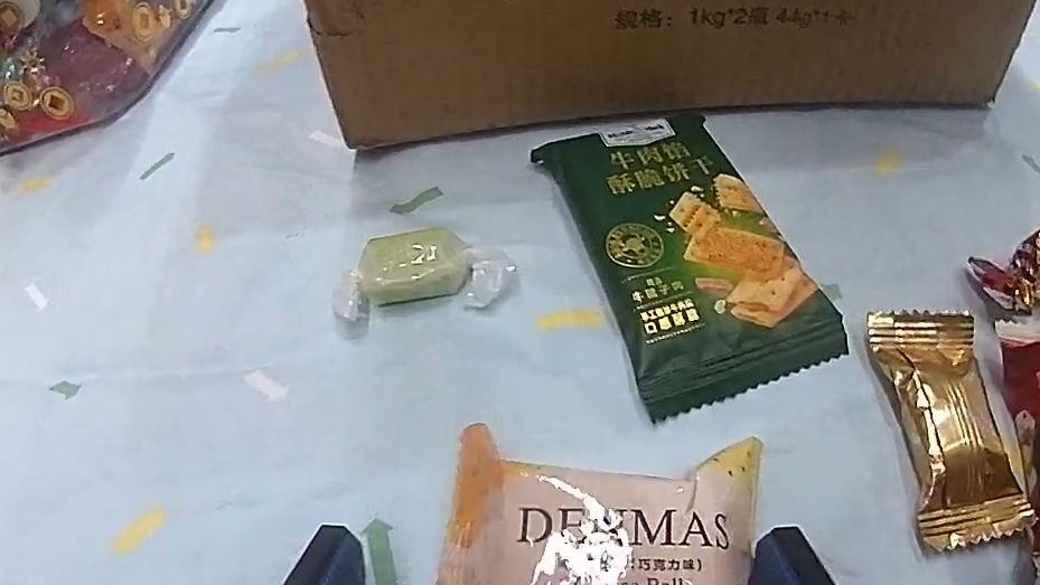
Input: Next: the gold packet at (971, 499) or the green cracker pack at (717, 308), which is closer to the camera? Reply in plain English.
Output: Going with the gold packet.
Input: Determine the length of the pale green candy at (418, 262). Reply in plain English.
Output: I'd say 28 mm.
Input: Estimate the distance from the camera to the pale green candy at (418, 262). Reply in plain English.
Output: Around 166 mm.
